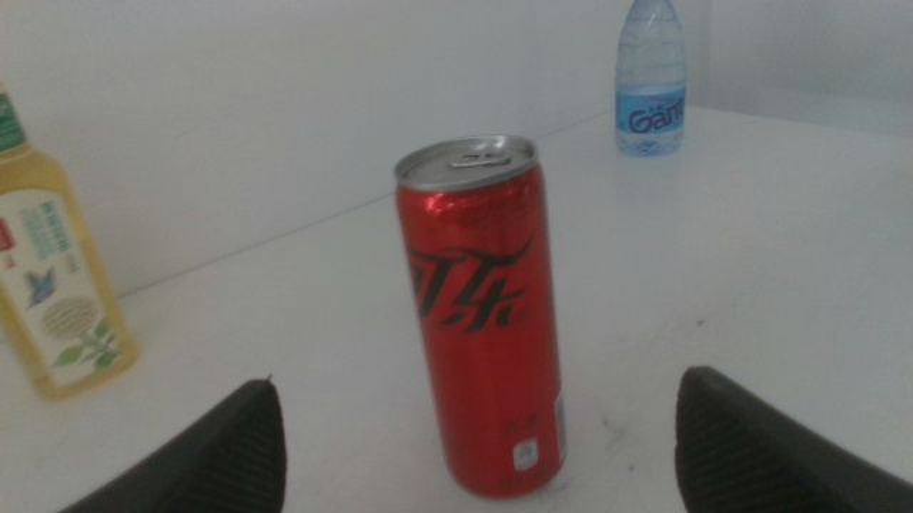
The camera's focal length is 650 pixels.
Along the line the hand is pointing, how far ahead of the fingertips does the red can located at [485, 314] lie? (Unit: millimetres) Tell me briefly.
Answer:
110 mm.
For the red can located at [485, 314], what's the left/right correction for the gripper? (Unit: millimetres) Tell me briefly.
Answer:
7 mm right or so.
